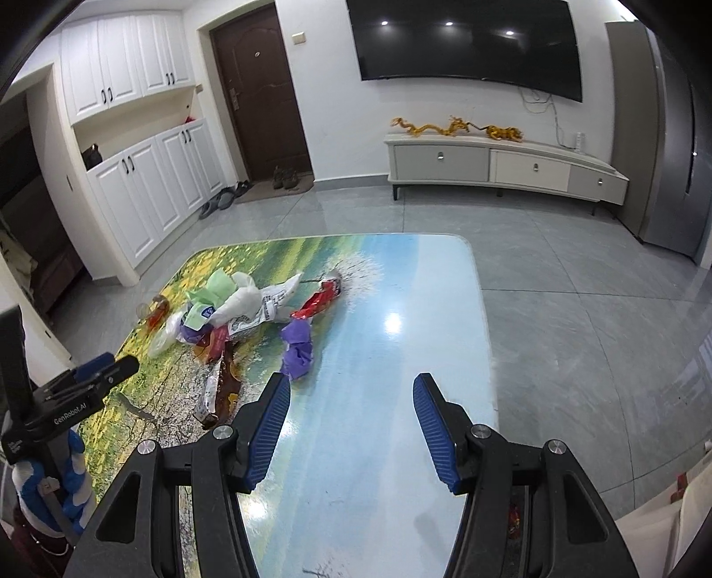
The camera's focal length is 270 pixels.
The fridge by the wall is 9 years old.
Question: Looking at this photo, is the white printed bag at (x=266, y=304) or the brown packet at (x=220, y=391) farther from where the picture was taken?
Answer: the white printed bag

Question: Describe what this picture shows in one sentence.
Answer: A gripper's two blue-padded jaws reach over a colourful table with a pile of crumpled wrappers, in a room with a grey tiled floor, white cupboards and a wall-mounted TV.

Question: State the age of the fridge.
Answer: The fridge is 9 years old.

Question: Say whether the picture-printed table at (x=400, y=337) is located less than 20 cm from the camera that shot this.
Answer: no

Question: Compute the depth of the red wrapper at (x=318, y=303) in camera coordinates. (in centimeters)
Answer: 32.8 cm

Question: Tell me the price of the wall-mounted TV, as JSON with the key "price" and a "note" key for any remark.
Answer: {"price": null, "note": "The price can't be told from the photo."}

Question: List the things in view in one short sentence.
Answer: In view are a table, crumpled wrappers, gripper jaws, a TV, a low cabinet, a golden dragon-like ornament, white cupboards, a brown door, shoes and a fridge.

